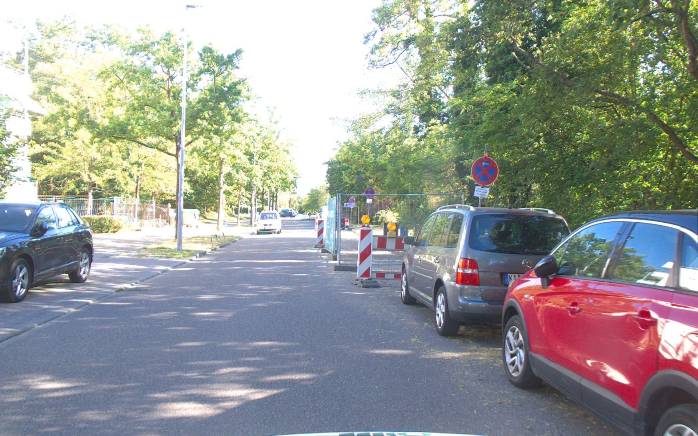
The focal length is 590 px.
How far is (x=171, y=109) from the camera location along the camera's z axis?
23.1m

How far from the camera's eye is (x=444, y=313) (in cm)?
774

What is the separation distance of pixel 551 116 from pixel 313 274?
23.8 ft

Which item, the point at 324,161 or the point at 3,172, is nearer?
the point at 3,172

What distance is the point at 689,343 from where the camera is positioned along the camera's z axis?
2.93 m

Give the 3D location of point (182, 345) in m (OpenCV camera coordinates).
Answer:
(-2.00, 1.46, 6.83)

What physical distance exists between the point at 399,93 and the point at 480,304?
831 inches

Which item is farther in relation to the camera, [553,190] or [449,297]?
[553,190]

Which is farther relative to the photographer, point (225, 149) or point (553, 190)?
point (225, 149)

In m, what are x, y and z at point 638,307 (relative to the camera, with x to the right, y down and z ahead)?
(1.68, 0.53, 3.46)

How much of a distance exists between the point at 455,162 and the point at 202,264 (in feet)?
31.9

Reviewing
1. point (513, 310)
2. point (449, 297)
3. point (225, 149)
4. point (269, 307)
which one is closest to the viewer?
point (513, 310)

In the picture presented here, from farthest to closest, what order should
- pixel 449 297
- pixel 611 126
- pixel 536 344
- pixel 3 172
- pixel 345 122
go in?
pixel 345 122 → pixel 3 172 → pixel 611 126 → pixel 449 297 → pixel 536 344

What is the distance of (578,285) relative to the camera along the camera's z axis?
433 centimetres

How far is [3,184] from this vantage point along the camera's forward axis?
2072 cm

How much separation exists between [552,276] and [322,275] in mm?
9821

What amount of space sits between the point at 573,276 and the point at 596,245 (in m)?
0.41

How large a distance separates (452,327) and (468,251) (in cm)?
100

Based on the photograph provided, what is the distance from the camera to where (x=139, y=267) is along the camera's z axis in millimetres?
16066

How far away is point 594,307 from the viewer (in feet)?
13.0

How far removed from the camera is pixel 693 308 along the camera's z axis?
119 inches

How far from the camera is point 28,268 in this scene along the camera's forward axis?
32.0 feet

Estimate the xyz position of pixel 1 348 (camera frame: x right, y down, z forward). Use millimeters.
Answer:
(-4123, 1496, 6864)
